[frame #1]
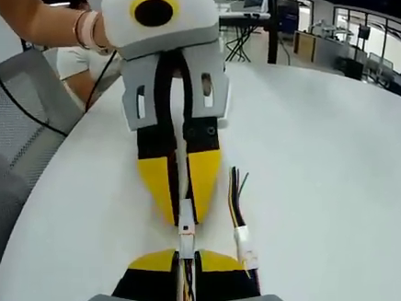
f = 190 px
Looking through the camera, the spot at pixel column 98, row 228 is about 136 millimetres away.
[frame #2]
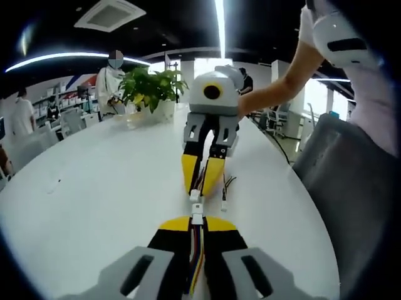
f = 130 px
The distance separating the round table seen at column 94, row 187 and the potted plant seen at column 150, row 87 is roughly 512 millimetres.
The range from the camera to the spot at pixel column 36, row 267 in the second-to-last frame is 97 millimetres.
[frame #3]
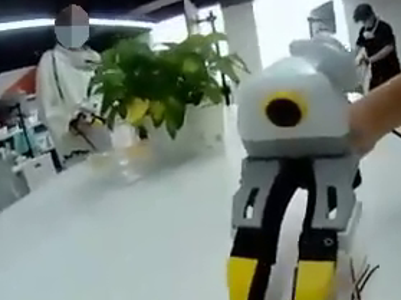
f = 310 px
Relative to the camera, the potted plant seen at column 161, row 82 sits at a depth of 646 millimetres.
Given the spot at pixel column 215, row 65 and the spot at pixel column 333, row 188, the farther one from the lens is the spot at pixel column 215, row 65.
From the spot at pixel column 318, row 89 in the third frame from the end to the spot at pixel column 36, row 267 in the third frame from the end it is 567 millimetres.
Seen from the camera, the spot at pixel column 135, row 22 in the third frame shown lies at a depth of 5371 millimetres.
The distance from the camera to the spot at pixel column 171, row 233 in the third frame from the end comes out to 137 millimetres.
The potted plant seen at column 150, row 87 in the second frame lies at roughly 539 millimetres from the camera.
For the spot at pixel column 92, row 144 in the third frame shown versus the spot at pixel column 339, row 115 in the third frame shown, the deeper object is the spot at pixel column 92, row 144 in the third frame shown.
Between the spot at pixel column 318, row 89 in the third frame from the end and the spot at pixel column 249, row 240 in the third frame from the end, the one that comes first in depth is the spot at pixel column 249, row 240 in the third frame from the end.
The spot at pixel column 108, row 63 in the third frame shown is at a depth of 668 millimetres.
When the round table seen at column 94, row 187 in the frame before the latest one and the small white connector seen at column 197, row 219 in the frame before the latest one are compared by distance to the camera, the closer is the small white connector.
